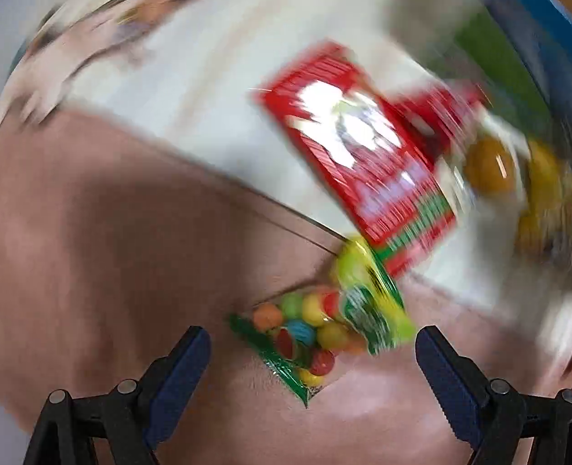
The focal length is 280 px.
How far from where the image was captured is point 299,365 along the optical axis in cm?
13.8

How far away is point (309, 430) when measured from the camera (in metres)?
0.14

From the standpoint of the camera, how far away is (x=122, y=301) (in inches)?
5.42

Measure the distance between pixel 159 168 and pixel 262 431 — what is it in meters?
0.17

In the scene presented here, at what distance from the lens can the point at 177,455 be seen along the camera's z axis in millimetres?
141

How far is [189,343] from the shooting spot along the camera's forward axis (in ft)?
0.30

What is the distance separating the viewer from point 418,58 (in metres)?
0.15

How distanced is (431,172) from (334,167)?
2.43 inches

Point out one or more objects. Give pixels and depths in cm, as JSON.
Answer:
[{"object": "red snack box", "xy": [359, 154], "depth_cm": 14.7}]

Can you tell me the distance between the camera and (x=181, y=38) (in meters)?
0.14

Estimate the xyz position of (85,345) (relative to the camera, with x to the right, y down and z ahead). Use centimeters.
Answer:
(-12.8, 6.7, 13.2)

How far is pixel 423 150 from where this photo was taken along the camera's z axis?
149 millimetres

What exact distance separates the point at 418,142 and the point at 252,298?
0.431 feet

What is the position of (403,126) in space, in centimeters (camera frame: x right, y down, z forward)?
(6.8, -6.4, 14.8)

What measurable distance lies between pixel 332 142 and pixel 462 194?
9.2 cm
